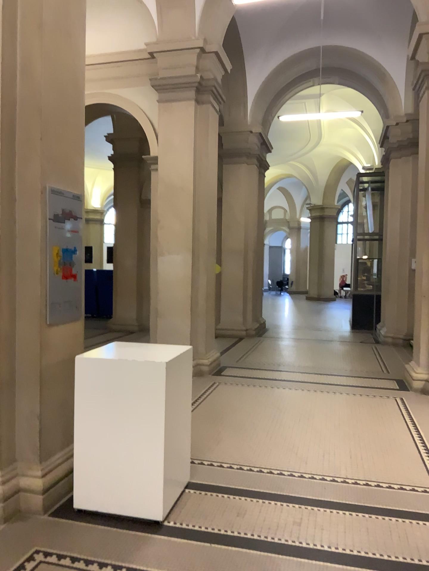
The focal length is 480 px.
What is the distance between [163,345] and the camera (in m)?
3.05

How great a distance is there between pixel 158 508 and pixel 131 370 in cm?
86

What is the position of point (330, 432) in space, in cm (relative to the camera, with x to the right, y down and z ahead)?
(110, 145, 450)

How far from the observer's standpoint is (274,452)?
13.2 feet

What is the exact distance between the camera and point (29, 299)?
3082 millimetres

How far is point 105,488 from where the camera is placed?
117 inches

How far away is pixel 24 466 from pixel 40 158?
196cm

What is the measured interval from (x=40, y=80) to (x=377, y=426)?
4160mm

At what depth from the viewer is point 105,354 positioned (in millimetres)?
2971

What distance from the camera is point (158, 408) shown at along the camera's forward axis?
113 inches

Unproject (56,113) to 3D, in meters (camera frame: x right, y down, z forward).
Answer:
(-1.04, -1.09, 3.15)

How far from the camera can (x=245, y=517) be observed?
118 inches

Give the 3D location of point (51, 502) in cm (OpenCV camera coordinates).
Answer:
(-105, 144, 308)

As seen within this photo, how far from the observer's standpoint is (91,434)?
3.00m

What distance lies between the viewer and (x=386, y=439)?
4355 millimetres

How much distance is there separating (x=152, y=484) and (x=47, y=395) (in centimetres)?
90

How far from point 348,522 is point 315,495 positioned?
360mm

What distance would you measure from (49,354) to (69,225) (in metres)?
0.87
